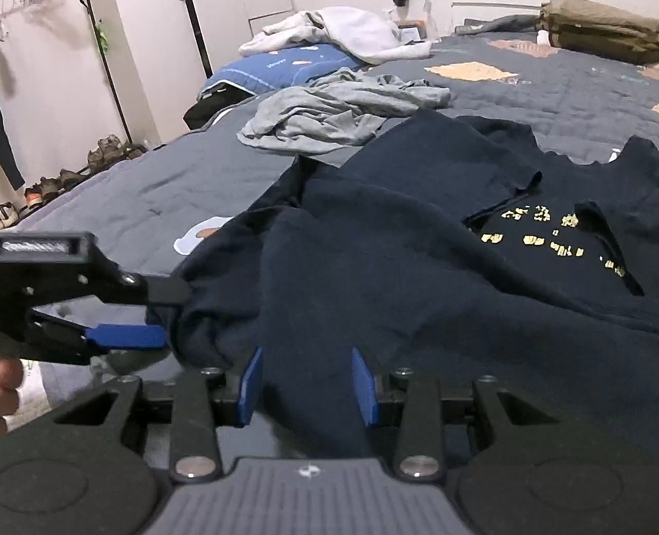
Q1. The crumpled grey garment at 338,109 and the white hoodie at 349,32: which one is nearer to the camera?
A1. The crumpled grey garment, I think.

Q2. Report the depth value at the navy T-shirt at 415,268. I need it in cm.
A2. That's 22.6 cm.

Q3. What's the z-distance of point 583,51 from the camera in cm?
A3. Somewhere near 94.1 cm.

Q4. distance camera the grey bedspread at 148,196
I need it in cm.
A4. It's 45.8 cm away.

